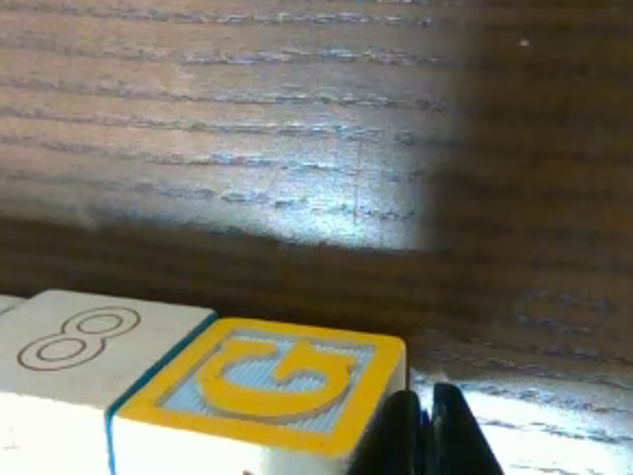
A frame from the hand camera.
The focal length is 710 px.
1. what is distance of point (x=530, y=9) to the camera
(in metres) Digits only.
0.09
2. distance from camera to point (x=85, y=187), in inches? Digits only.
5
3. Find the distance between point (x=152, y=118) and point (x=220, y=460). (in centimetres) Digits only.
5
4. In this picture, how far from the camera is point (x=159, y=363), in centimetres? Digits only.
10
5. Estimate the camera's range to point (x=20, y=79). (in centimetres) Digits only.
12
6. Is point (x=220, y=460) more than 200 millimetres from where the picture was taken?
nope
